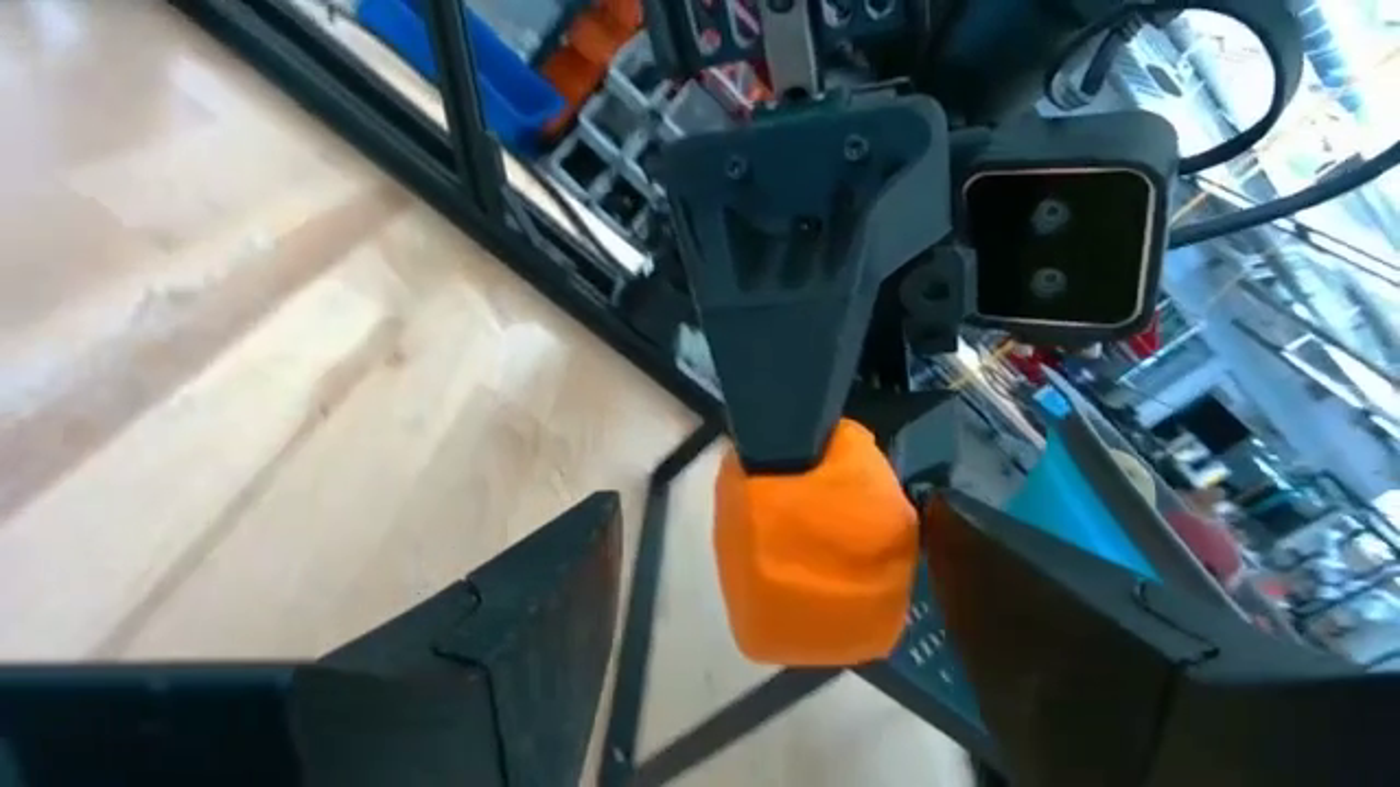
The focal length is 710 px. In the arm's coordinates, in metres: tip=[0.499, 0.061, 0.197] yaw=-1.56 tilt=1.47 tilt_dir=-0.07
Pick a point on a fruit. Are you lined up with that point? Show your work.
Fruit: at (814, 545)
Where the gripper would land, going straight down: (772, 517)
Error right in the picture: about 0.007 m
Error up in the picture: about -0.004 m
Picture right, in the arm's axes = (cos(yaw), sin(yaw)) = (cos(-1.56), sin(-1.56)) = (0.011, -1.000)
Picture up, in the arm's axes = (-sin(yaw), cos(yaw)) = (1.000, 0.011)
Move = error right * picture right + error up * picture up = 0.007 * (0.011, -1.000) + (-0.004) * (1.000, 0.011) = (-0.004, -0.007) m
Goal = tip + move = (0.499, 0.061) + (-0.004, -0.007) = (0.495, 0.054) m
Distance to move = sqrt((-0.004)^2 + (-0.007)^2) = 0.008 m
Lined up (within 0.02 m)? 0.008 < 0.02, so yes
